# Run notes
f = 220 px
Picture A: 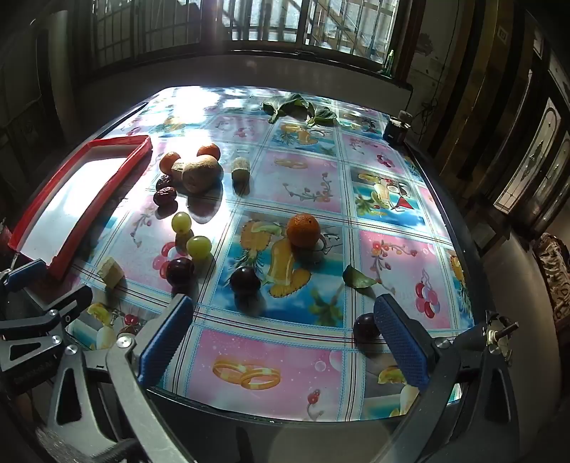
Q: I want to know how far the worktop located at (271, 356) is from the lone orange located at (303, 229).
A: ~0.126 metres
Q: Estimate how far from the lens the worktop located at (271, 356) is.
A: ~0.162 metres
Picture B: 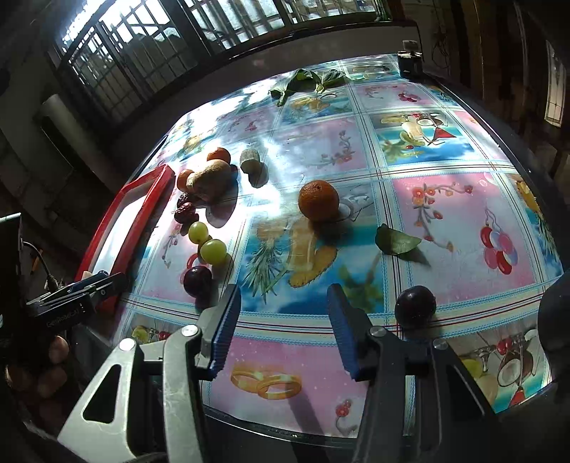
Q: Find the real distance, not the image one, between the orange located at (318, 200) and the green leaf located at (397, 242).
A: ~0.073 metres
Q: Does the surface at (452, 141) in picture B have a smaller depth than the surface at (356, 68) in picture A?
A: yep
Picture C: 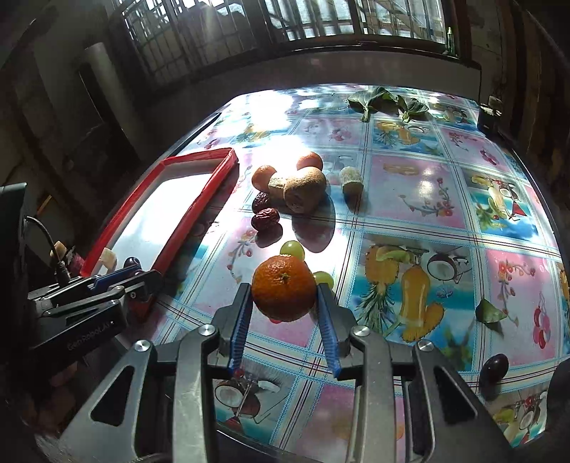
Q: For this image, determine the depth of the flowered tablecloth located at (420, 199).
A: ~0.225 metres
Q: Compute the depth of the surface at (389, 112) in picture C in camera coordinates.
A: ~0.392 metres
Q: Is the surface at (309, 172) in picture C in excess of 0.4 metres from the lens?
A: nope
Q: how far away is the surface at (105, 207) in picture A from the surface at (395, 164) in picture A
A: ~0.534 metres
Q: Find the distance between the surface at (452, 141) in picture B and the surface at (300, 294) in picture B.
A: ~0.253 metres
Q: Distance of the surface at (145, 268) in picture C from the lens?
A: ~0.254 metres
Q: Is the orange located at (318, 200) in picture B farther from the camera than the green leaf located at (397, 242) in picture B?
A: yep
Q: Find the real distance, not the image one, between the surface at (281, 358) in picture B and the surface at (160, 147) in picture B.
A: ~0.736 metres
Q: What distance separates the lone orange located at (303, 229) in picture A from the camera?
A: ~0.222 metres
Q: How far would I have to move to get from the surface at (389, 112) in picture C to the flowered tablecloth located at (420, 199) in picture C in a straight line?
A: ~0.295 metres
